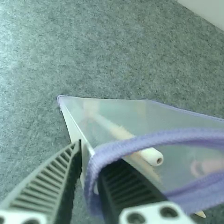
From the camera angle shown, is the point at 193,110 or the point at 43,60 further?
the point at 193,110

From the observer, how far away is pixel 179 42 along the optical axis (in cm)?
39.9

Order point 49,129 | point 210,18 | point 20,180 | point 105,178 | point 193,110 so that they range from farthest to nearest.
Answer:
point 210,18 → point 193,110 → point 49,129 → point 20,180 → point 105,178

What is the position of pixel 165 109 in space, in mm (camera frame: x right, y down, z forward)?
(81, -5, 327)

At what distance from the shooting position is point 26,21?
0.313 metres

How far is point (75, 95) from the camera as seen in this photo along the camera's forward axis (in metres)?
0.302

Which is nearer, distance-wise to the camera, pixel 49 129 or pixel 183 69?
pixel 49 129

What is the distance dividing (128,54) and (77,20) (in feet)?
0.328

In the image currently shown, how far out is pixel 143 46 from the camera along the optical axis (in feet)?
1.212

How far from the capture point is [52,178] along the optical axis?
99 millimetres

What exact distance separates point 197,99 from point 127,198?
0.321 metres

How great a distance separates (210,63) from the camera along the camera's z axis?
0.407 meters

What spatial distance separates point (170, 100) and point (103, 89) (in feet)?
0.380

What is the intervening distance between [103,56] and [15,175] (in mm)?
214

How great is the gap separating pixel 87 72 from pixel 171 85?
0.472 ft

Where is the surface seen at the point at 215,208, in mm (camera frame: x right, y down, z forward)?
(150, 141, 317)

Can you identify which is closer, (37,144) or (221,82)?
(37,144)

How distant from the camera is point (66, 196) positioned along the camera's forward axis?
90 millimetres

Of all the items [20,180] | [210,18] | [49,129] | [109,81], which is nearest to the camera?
[20,180]

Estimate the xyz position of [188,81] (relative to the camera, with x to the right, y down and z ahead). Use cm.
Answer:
(13.3, -5.3, 37.7)

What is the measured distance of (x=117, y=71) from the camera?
337 millimetres

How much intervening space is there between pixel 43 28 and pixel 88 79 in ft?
0.345

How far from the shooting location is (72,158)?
11.6 cm
